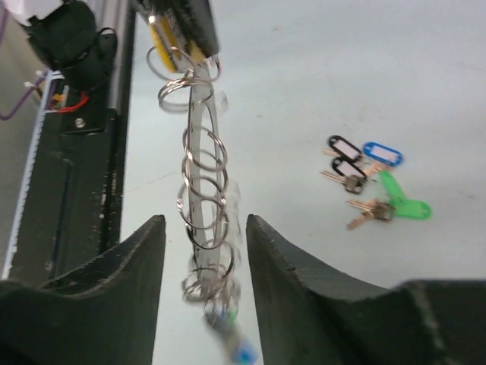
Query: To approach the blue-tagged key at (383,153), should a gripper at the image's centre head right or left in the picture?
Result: right
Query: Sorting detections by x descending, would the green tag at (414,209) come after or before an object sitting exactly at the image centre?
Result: before
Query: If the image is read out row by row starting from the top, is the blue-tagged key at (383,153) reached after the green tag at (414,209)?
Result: no
